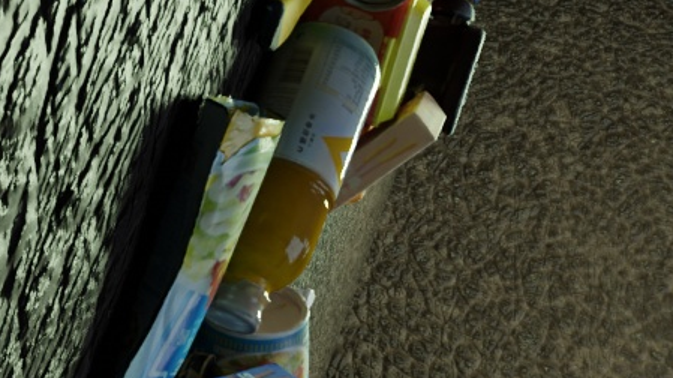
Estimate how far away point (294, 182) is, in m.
0.769
